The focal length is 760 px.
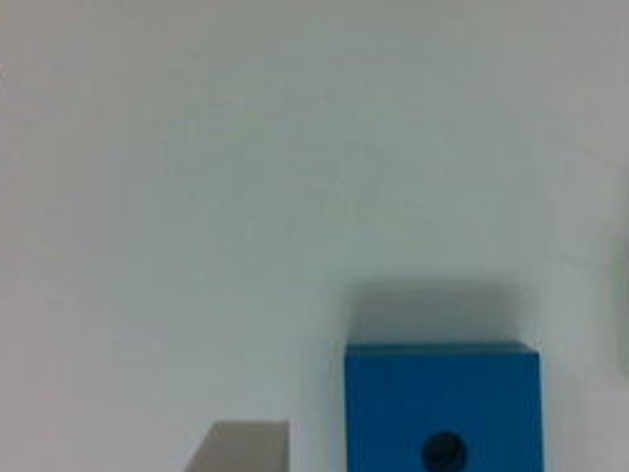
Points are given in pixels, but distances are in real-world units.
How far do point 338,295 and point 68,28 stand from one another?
0.488 ft

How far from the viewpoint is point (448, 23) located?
11.67 inches

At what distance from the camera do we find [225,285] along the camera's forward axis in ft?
0.989

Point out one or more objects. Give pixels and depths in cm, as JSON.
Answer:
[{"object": "blue block", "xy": [443, 438], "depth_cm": 28.8}]

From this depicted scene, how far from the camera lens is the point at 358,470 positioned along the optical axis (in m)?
0.273

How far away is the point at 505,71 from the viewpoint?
11.64 inches

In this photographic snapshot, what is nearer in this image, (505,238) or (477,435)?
(477,435)

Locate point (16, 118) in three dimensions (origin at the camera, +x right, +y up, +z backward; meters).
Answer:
(-0.117, 0.046, -0.305)

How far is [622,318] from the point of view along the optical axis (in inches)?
11.57

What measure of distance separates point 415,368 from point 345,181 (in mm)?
78

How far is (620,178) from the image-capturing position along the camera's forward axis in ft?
0.963

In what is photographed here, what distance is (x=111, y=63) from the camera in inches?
11.94

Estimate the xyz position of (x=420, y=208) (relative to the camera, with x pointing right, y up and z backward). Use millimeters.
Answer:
(41, 11, -297)

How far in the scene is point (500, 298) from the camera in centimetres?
29.6

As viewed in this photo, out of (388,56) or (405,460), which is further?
(388,56)

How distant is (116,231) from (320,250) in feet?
0.266

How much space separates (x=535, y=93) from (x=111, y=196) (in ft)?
0.558
